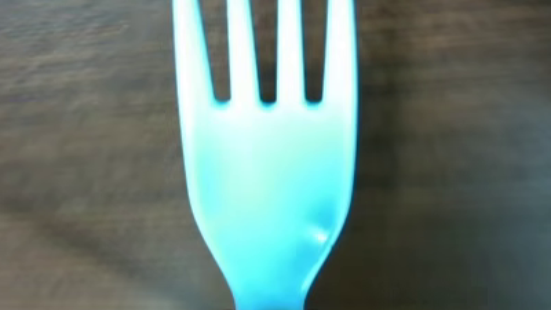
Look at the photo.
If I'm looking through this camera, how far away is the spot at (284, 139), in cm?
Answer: 7.7 cm
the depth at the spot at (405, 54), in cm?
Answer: 7.4 cm
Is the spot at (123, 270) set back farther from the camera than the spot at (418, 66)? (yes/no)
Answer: Yes
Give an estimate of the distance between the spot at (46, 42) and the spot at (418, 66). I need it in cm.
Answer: 6.3 cm
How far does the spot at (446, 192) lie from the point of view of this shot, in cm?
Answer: 9.1 cm
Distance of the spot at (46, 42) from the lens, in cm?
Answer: 7.7 cm
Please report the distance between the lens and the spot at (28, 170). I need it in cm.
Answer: 9.4 cm
